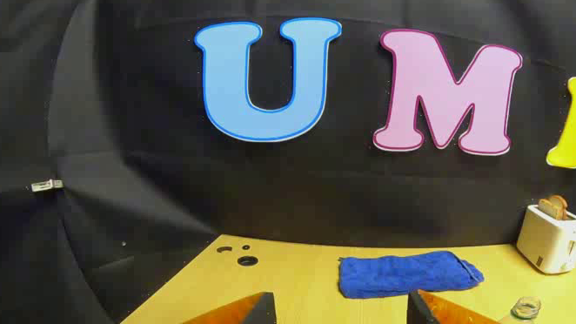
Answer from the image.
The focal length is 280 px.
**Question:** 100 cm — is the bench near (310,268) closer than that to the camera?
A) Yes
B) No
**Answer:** A) Yes

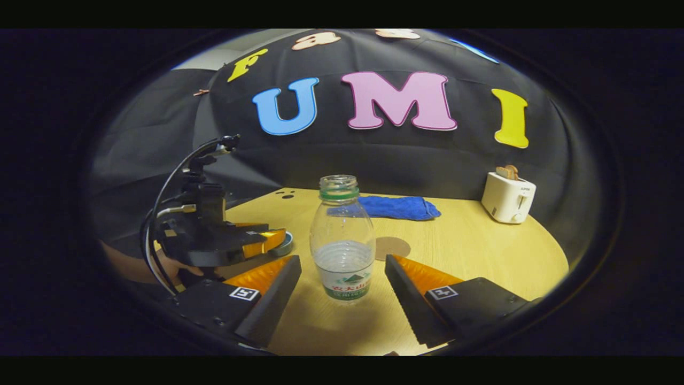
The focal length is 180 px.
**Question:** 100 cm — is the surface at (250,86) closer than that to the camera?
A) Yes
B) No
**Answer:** A) Yes

